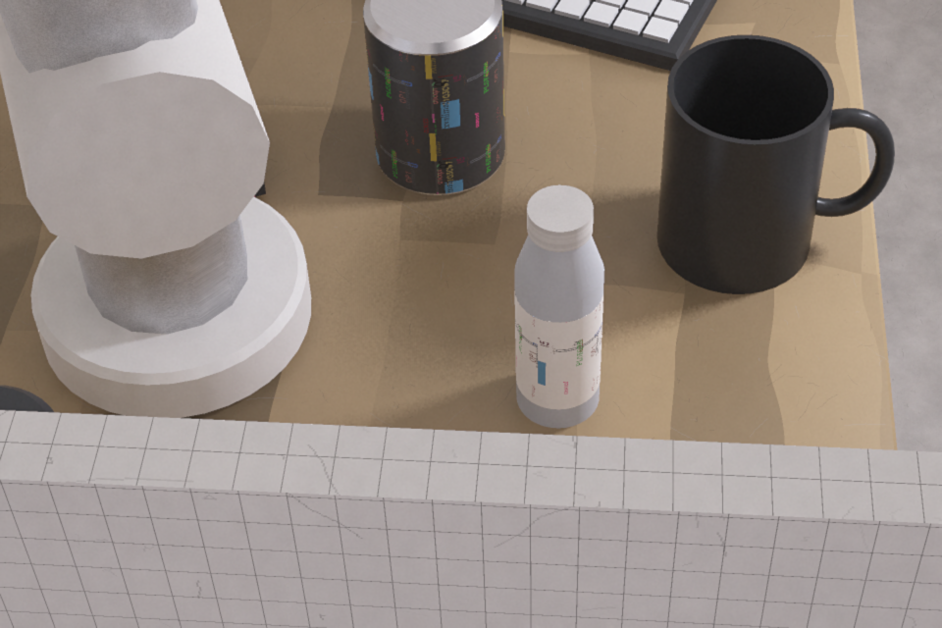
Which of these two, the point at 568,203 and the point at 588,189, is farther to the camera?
the point at 588,189

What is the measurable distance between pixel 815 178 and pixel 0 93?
490 mm

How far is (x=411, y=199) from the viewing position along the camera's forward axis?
1013 millimetres

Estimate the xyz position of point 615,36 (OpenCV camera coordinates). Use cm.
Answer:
(8.7, -16.6, 108.0)

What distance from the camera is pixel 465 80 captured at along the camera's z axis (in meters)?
0.951

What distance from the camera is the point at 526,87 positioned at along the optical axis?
107.3 centimetres

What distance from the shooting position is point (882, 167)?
0.933 m

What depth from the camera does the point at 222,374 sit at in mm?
894

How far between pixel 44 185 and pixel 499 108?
0.961 feet

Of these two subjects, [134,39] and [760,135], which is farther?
[760,135]

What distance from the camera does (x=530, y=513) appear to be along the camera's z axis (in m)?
0.408

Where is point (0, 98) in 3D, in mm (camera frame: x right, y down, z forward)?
(-282, -129, 1080)

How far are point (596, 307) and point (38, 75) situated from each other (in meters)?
0.274

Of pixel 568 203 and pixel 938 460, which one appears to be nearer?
pixel 938 460

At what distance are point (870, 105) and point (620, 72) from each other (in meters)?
1.352

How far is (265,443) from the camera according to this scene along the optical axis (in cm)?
41.9

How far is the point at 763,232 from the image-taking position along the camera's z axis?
0.924 m
